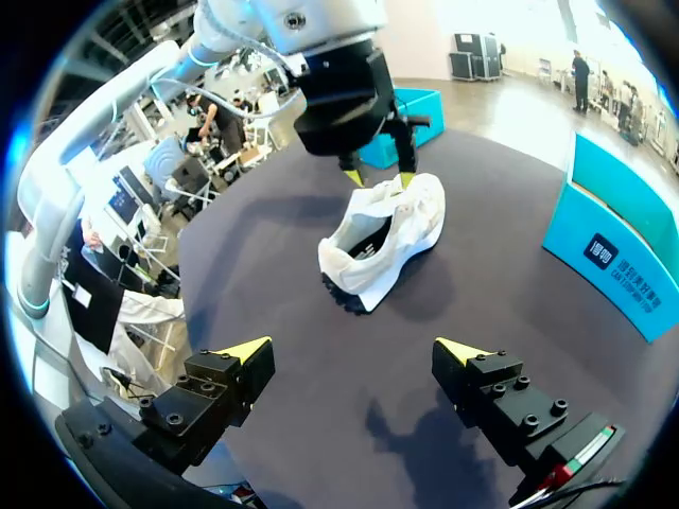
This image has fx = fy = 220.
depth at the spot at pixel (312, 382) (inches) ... 11
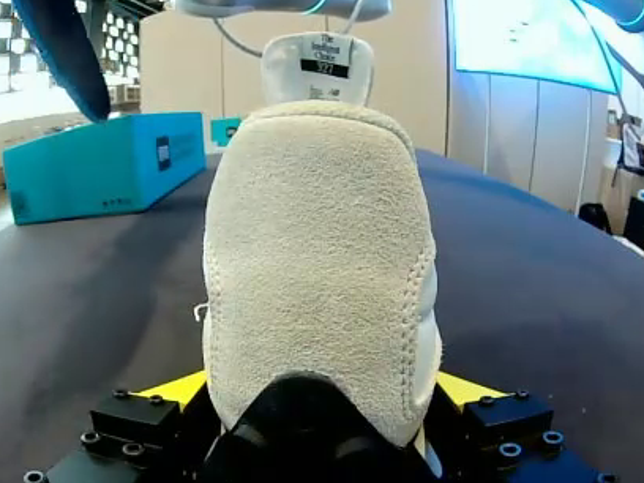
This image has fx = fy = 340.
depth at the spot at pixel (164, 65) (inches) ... 86
